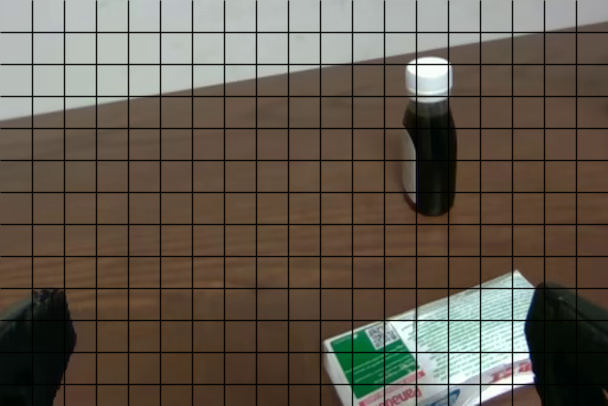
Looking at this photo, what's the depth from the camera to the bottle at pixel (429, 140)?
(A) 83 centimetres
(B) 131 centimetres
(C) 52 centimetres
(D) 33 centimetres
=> (D) 33 centimetres
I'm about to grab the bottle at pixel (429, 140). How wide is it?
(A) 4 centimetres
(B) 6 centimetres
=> (A) 4 centimetres
